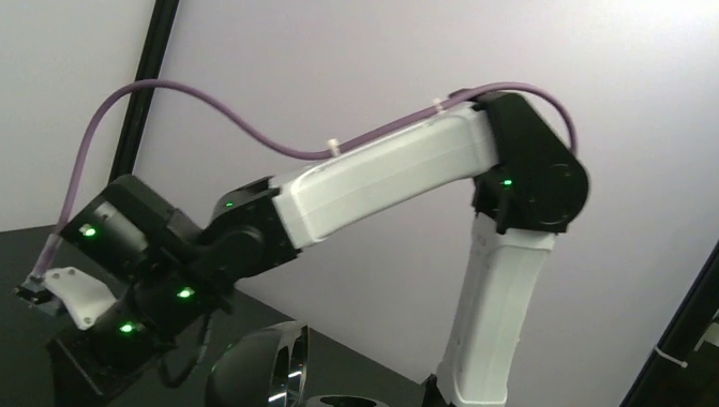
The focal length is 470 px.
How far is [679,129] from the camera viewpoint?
2.220 feet

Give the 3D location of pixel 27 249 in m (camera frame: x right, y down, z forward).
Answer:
(-0.516, 0.070, 0.694)

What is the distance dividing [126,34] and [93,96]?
12.7 centimetres

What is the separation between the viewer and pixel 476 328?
42.1cm

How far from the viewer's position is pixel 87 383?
348mm

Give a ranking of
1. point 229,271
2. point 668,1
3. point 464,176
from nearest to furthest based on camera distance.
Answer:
1. point 229,271
2. point 464,176
3. point 668,1

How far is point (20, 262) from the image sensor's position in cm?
65.4

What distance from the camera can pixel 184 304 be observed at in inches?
14.03

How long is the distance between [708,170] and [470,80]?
0.356m

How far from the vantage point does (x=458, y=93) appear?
397 millimetres

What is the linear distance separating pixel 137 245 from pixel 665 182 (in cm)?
70.1

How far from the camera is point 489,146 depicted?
1.192 feet

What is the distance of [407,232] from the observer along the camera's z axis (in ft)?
2.567

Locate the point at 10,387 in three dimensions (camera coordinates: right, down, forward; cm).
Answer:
(-34.9, 18.3, 44.0)

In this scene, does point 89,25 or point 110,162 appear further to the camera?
point 110,162

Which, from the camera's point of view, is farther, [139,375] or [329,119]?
[329,119]

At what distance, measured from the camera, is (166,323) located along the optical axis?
0.360 metres

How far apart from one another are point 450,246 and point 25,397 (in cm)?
59.5

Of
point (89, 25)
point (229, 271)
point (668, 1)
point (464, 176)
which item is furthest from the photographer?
point (89, 25)

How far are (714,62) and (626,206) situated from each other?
221 mm

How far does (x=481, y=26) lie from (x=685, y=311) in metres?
0.517

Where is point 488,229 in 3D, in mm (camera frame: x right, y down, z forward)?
(112, 23, 411)
